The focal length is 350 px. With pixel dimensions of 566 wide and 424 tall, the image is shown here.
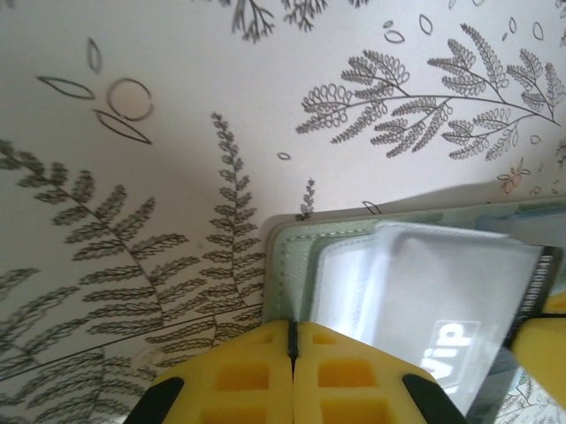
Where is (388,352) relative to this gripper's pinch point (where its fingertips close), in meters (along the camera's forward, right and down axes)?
(0.020, 0.032, 0.012)

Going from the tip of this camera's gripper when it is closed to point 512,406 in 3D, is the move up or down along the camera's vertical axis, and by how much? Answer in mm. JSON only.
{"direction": "down", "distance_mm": 83}

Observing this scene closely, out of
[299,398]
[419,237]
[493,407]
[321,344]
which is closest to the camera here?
[299,398]

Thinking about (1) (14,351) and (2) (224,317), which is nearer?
(1) (14,351)

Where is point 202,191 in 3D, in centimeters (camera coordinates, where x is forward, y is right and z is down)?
(7.3, -1.8, -0.5)

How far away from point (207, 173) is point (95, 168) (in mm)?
21

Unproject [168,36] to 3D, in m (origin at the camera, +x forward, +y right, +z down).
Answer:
(0.061, -0.021, -0.031)

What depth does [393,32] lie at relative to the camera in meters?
0.08

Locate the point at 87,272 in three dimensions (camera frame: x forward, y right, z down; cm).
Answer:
(6.8, -4.0, 1.2)

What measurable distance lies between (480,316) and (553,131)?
75 millimetres

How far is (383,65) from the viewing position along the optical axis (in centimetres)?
8.3

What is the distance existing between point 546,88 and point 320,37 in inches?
3.63

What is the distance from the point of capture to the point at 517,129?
117mm

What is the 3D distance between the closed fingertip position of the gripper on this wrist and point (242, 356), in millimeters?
26

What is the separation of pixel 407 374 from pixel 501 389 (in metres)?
0.09

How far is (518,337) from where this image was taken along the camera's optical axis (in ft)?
0.37

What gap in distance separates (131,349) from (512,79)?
0.13 m

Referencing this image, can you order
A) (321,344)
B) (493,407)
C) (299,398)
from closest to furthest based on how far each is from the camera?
(299,398) < (321,344) < (493,407)

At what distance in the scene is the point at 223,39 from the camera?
65 millimetres

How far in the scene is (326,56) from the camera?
0.249 feet

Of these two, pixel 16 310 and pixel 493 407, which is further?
pixel 493 407

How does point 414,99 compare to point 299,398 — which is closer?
point 299,398

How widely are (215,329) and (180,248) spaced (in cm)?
2.5

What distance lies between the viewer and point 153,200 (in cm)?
6.9

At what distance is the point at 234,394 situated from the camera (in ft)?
0.19

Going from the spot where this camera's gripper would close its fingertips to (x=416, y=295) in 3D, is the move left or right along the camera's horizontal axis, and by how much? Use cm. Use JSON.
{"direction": "right", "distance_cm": 3.9}

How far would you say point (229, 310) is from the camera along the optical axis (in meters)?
0.09
